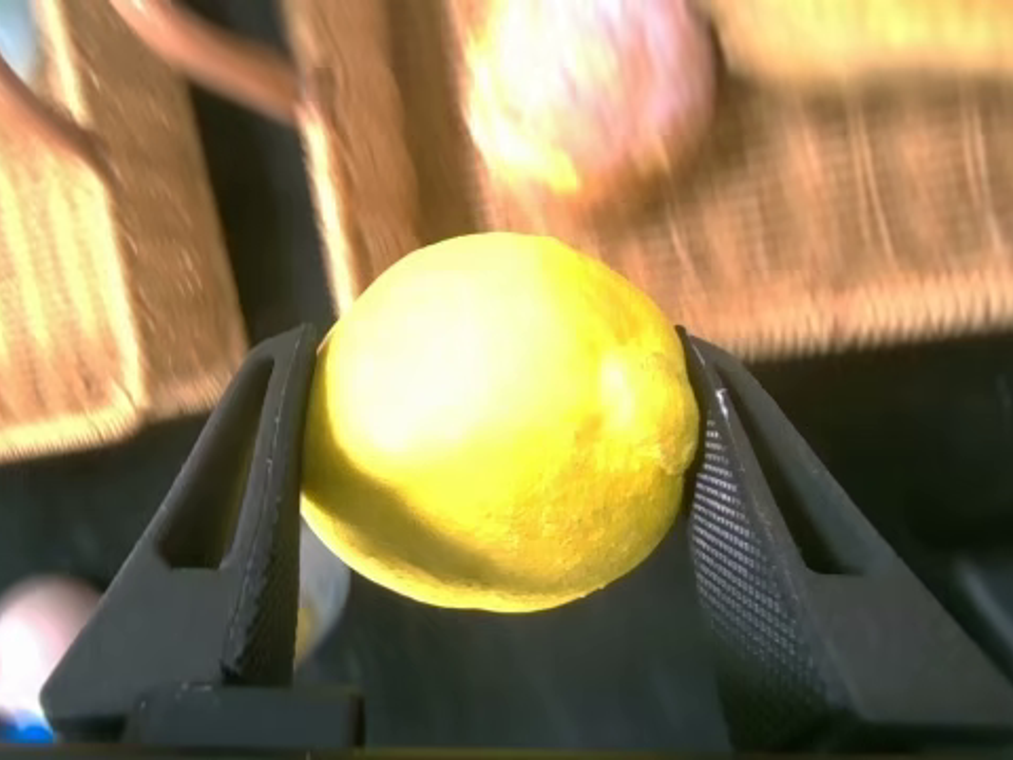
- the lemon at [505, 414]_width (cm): 6.1
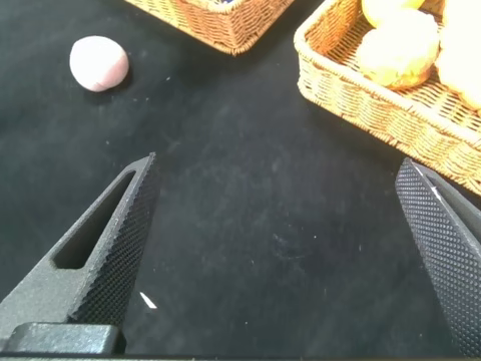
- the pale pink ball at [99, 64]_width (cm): 6.8
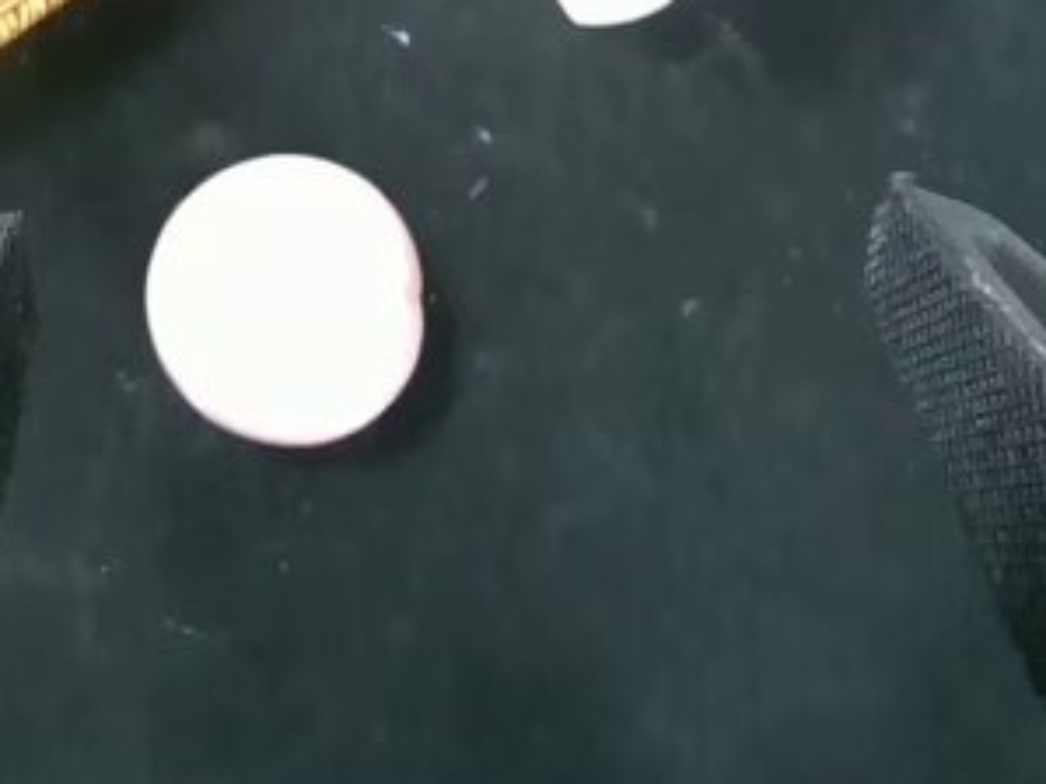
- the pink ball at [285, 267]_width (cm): 6.3
